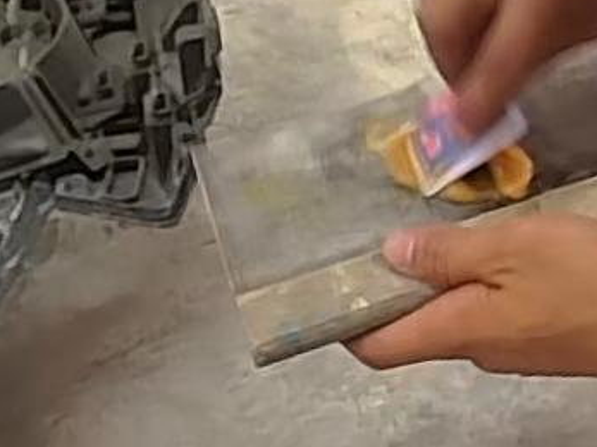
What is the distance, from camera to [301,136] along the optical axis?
482 mm

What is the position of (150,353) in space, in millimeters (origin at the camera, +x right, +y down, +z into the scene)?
(-96, 86, 734)

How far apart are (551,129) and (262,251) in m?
0.14

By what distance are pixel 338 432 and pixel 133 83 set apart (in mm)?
266

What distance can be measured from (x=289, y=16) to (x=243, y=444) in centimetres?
39.8

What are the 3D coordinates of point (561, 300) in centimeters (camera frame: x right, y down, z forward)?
(9.4, 2.8, 37.1)

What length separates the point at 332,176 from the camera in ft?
1.54

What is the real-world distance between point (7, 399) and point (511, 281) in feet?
1.48

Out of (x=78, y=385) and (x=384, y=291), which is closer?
(x=384, y=291)

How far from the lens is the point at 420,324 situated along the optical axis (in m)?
0.41

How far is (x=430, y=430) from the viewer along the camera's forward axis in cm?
65.8

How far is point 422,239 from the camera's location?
410 mm

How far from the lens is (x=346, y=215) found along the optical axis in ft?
1.49

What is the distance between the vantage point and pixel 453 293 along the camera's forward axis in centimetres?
40.2

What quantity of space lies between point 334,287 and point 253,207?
60 millimetres

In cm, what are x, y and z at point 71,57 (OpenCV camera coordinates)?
(-16.1, -12.1, 79.4)

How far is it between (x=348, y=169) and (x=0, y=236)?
9.46 inches

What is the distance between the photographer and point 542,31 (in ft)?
1.28

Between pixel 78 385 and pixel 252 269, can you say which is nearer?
pixel 252 269

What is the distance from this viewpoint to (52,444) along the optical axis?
709mm
